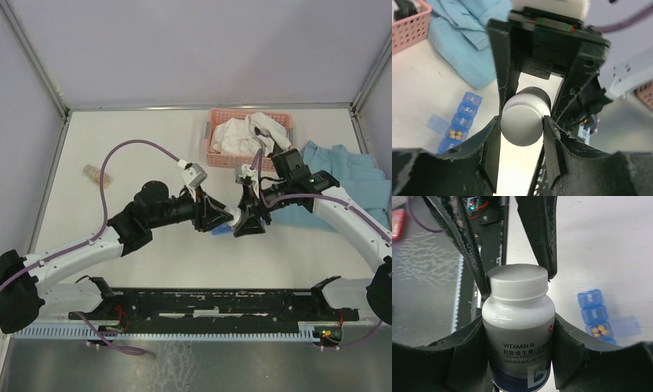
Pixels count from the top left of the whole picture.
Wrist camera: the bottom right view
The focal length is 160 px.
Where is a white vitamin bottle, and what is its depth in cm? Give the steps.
Pixel: (518, 353)
Endpoints: (484, 328), (553, 328)
Size in the image = 553 − 484 = 69 px
Real size ≈ 4.5 cm
Depth = focal length × real size / size in the image = 160 × 4.5 / 69 = 10.4 cm
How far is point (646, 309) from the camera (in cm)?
26.2
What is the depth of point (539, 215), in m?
0.082
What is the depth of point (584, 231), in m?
0.330
